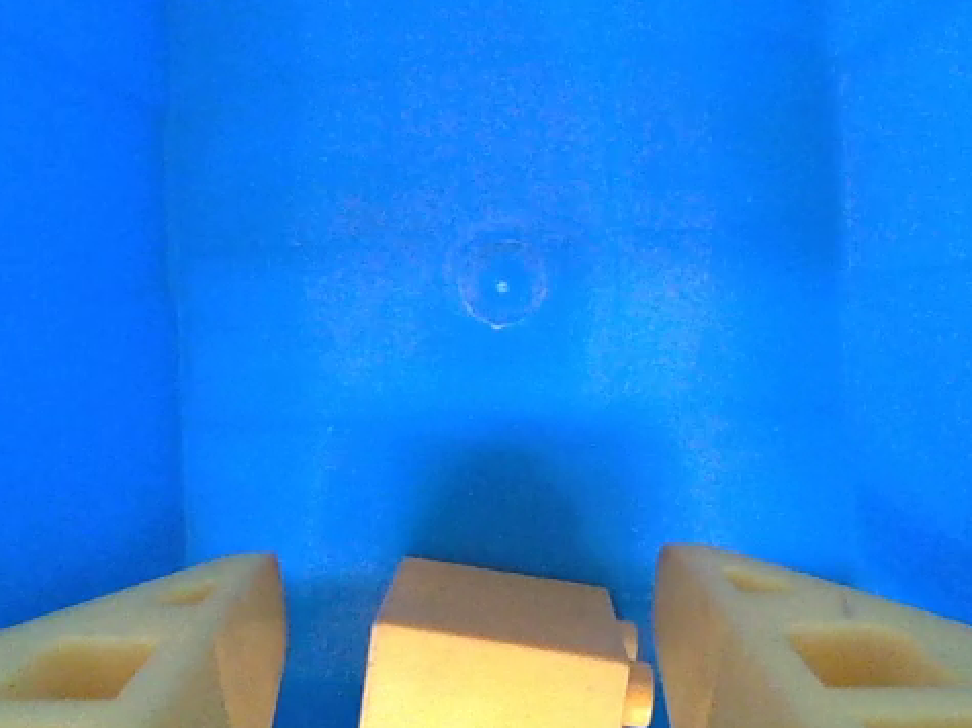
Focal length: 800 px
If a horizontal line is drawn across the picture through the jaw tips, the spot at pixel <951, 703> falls below it.
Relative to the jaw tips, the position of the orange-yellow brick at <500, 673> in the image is lower.
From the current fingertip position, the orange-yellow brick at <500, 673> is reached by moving 5 mm right, 26 mm down and 9 mm forward.
